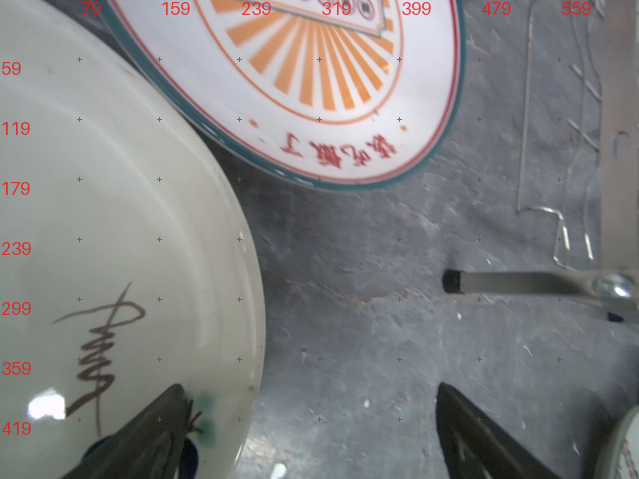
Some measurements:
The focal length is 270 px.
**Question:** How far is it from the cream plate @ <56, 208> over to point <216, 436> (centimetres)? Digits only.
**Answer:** 8.9

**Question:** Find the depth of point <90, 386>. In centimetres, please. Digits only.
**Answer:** 8.6

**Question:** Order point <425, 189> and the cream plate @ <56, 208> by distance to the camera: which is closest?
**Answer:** cream plate @ <56, 208>

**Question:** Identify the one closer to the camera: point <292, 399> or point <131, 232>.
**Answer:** point <131, 232>

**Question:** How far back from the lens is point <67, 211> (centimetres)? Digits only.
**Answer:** 8.5

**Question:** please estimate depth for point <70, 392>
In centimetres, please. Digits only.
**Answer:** 8.4

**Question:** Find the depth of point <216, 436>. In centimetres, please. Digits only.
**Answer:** 9.2

